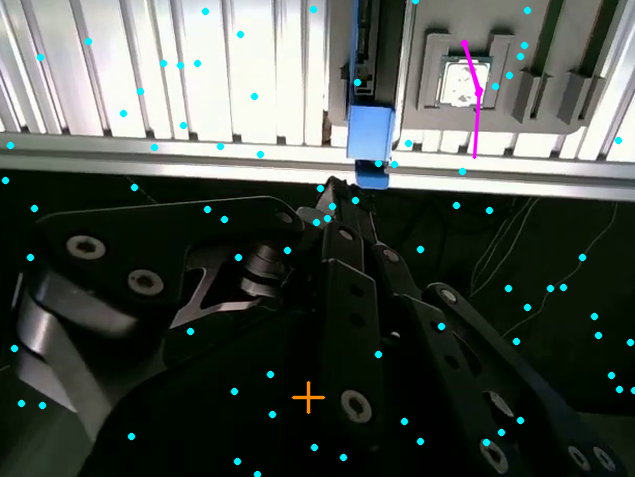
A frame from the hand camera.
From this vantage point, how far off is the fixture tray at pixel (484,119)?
0.331 meters

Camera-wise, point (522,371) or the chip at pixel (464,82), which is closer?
Point (522,371)

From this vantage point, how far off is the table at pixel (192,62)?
0.331 meters

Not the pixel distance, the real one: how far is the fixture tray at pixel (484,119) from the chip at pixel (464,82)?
0.040 meters

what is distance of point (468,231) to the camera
1.359 meters

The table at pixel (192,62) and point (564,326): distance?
1.687 meters

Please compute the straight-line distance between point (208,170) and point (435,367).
0.336 meters

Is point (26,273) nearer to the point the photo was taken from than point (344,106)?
Yes

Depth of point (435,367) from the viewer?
0.081 meters

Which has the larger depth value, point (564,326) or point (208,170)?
Point (564,326)

